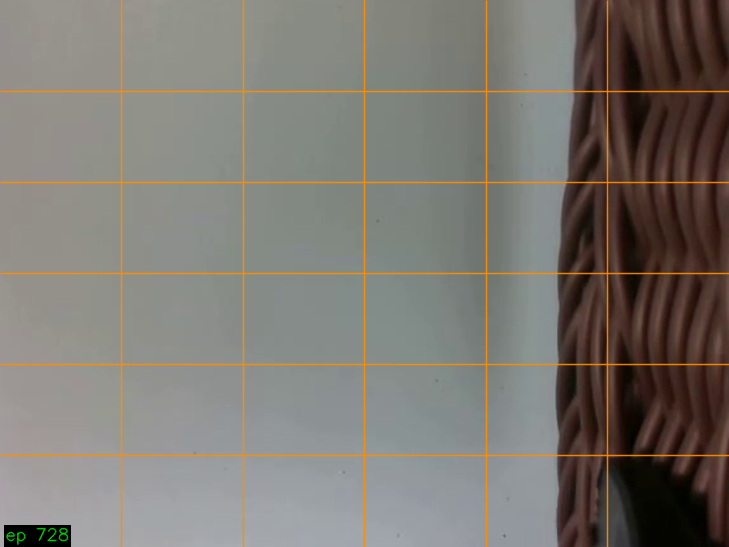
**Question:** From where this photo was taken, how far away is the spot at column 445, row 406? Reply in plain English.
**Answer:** The distance between the lens and the spot at column 445, row 406 is 34.0 cm.

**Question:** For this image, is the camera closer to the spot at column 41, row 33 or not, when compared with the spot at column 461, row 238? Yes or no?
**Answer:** yes

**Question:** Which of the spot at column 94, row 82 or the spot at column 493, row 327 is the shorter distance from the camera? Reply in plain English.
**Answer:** Of the spot at column 493, row 327 and the spot at column 94, row 82, the one nearer the lens is the spot at column 94, row 82.

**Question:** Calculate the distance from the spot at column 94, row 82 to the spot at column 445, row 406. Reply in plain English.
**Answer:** The segment joining the spot at column 94, row 82 and the spot at column 445, row 406 has a length of 19.1 cm.

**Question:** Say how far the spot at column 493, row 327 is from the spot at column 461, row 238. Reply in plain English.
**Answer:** Straight-line distance, the spot at column 493, row 327 to the spot at column 461, row 238: 4.4 cm.

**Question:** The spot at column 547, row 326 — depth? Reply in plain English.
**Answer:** The spot at column 547, row 326 appears at a camera distance of 36.1 cm.

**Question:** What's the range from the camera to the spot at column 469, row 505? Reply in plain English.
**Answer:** Along the camera's viewing axis, the spot at column 469, row 505 is 34.9 cm out.

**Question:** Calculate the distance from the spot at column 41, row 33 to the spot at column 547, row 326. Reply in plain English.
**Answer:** The 3D distance between the spot at column 41, row 33 and the spot at column 547, row 326 comes to 23.9 cm.

